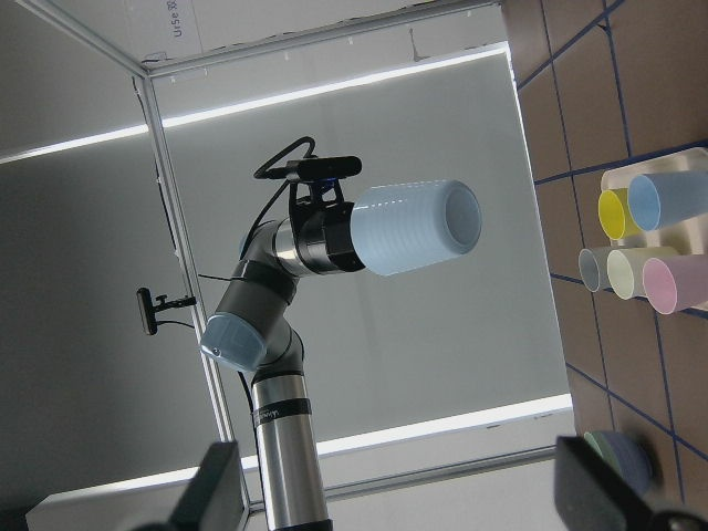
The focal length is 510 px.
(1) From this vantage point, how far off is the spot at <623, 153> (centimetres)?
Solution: Roughly 85.0 centimetres from the viewpoint.
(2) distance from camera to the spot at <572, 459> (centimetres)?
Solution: It's roughly 13.4 centimetres from the lens.
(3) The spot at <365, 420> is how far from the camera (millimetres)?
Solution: About 2476 millimetres.
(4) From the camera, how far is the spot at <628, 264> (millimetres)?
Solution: Close to 747 millimetres.
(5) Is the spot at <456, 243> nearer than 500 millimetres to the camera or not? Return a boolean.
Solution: true
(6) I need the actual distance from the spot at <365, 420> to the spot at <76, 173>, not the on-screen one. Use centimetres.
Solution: 178.5 centimetres or so.
